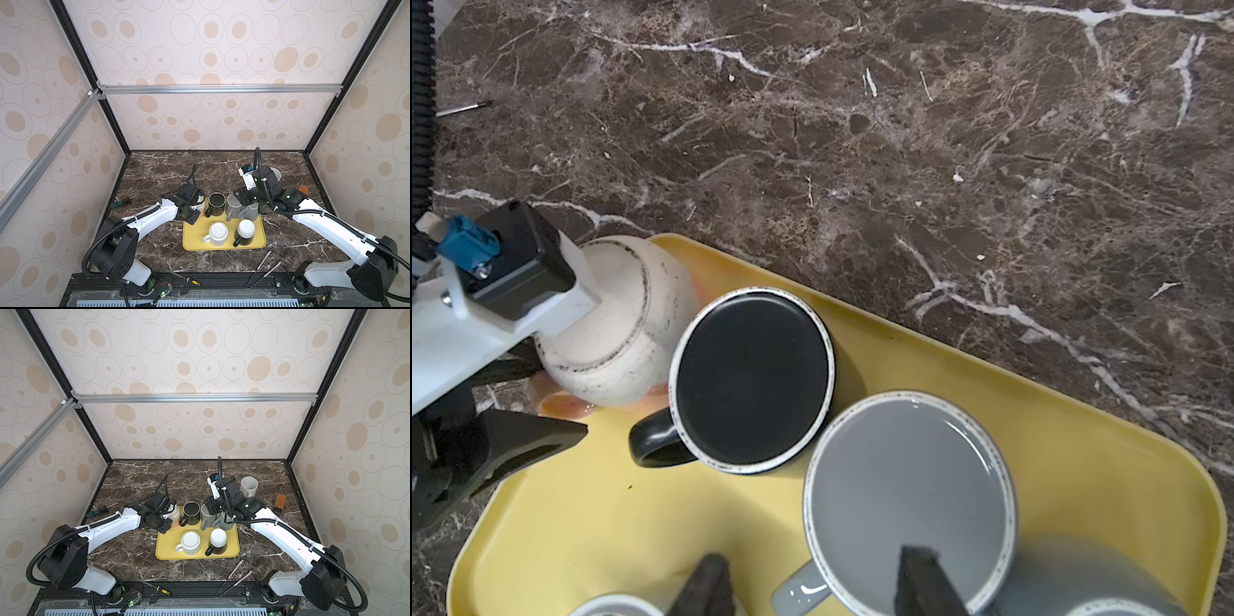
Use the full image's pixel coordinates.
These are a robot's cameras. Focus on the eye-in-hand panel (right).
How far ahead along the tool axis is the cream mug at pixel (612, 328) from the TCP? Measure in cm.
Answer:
approximately 15.8 cm
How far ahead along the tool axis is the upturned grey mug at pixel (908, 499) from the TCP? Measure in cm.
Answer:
approximately 6.9 cm
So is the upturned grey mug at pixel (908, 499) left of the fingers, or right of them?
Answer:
right
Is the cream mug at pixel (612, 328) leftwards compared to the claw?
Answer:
yes
